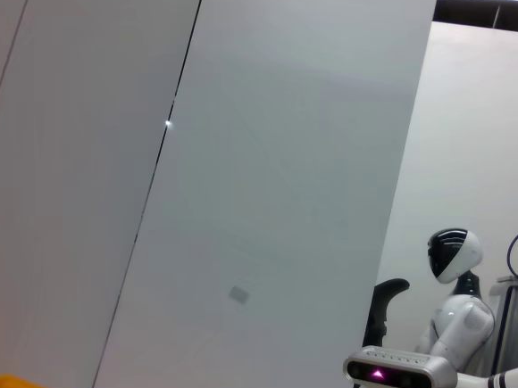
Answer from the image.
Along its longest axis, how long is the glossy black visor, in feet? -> End to end, the glossy black visor spans about 0.5 feet.
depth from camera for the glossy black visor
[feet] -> The estimated depth of the glossy black visor from the camera is 6.8 feet.
